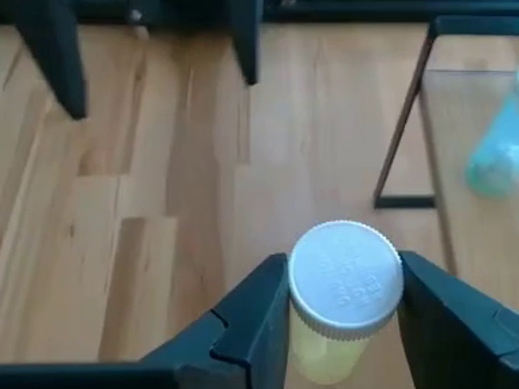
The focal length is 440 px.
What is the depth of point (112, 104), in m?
0.404
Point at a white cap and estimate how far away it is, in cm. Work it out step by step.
Location: (345, 263)
Edges: (345, 221), (345, 339)
Size in the image = 339 - 221 = 118 px
True size: about 2.7 cm
Depth = focal length * true size / size in the image = 440 * 2.7 / 118 = 10.1 cm
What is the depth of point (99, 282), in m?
0.325
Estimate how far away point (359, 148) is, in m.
0.389
